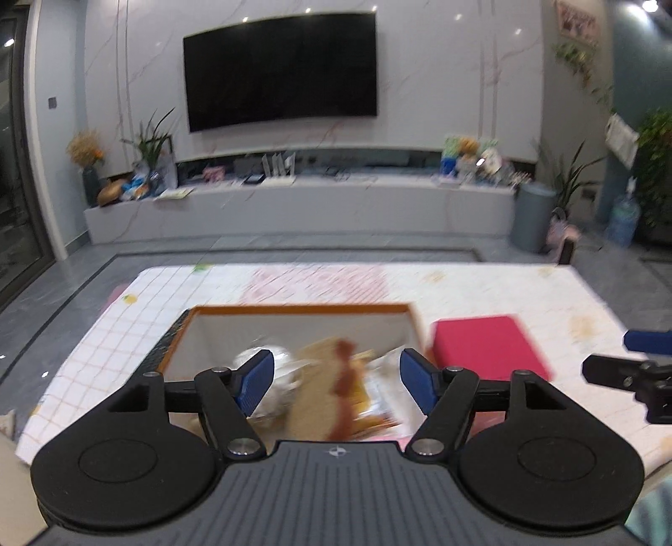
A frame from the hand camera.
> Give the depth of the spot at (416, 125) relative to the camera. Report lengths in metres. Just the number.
1.727
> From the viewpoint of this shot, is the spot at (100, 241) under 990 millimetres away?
no
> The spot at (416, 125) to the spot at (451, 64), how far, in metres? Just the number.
0.488
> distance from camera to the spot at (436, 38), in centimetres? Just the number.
140.9
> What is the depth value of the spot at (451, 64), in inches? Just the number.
58.7
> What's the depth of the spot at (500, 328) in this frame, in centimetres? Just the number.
34.4
